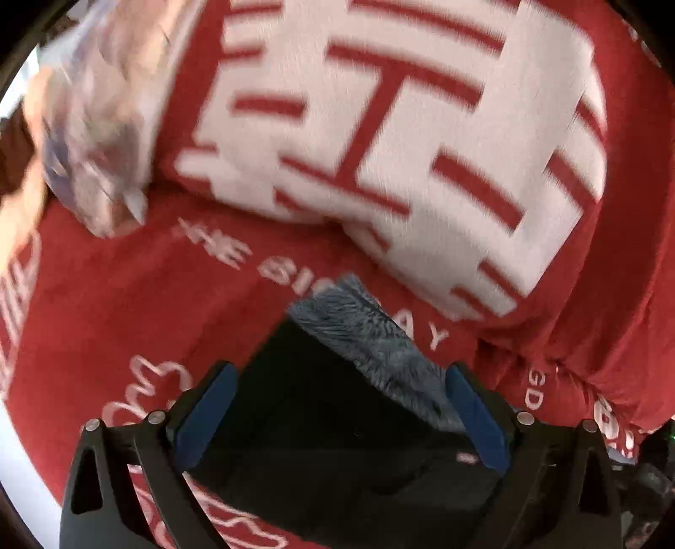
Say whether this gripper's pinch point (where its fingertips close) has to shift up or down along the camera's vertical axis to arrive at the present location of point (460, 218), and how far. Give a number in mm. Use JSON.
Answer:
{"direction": "up", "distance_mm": 85}

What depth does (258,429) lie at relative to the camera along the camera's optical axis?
0.154 metres

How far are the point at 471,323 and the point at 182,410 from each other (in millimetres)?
273

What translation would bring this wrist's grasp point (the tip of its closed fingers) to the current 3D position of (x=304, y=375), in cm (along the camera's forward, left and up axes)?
(5.4, 2.5, -3.1)

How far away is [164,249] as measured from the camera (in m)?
0.217

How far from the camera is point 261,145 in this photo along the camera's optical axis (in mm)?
195

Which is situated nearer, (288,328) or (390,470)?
(390,470)

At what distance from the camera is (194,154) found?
212 millimetres

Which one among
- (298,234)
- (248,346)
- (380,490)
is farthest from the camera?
(298,234)

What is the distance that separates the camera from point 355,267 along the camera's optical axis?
265 millimetres

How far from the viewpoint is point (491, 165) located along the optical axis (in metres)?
0.150

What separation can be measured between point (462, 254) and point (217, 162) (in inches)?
9.21

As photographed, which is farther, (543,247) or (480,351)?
(480,351)

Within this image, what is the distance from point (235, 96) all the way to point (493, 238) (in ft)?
0.833

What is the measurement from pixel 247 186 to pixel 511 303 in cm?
26.4

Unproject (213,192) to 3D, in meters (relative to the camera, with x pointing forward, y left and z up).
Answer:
(0.231, 0.128, 0.096)

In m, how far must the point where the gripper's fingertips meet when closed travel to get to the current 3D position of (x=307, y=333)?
0.075

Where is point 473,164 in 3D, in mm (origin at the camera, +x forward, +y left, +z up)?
(155, -97, 88)

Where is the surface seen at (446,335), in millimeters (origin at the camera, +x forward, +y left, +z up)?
(260, -116, -52)

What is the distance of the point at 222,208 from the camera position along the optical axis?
10.03 inches

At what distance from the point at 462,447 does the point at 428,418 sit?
4.8cm

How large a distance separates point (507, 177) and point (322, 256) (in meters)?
0.185

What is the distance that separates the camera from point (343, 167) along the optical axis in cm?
18.4

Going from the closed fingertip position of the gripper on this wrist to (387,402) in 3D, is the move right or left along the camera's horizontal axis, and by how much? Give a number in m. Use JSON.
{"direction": "right", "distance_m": 0.037}

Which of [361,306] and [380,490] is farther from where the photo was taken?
[361,306]

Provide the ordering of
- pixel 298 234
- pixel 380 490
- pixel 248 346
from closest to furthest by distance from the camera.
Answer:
pixel 380 490, pixel 248 346, pixel 298 234

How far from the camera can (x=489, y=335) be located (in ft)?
0.845
